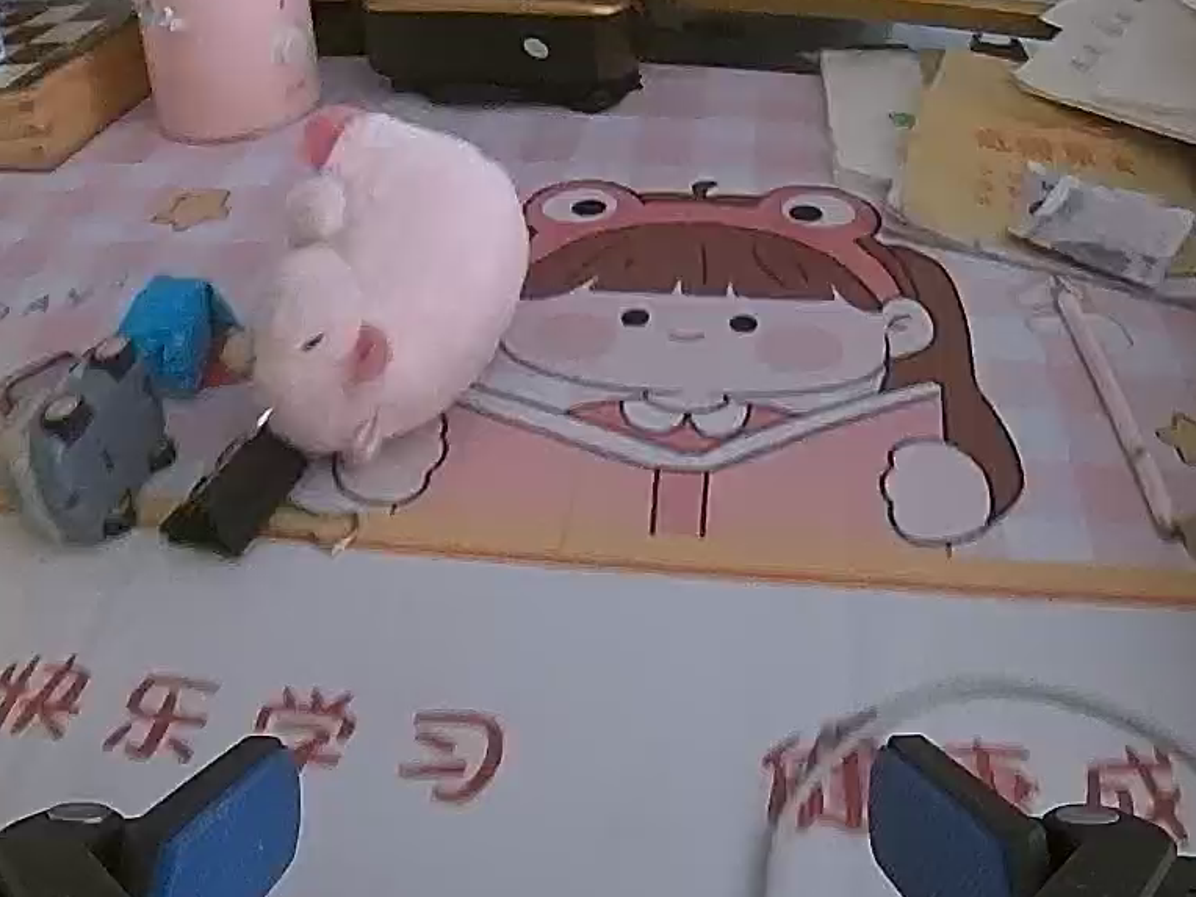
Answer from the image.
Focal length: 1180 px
**Considering only the image's vertical axis, to reach the pink plush pig, which way does the grey toy car need to move?**
Up

**Which way in the image, up or down, should the robot move the black binder clip to put it at the pink plush pig?**
Up

**Is a finger opening of 30 millimetres too small for the pink plush pig? Write 1 for yes and 0 for no.**
1

**In image coordinates, is the pink plush pig located right or left of the grey toy car?**
Right

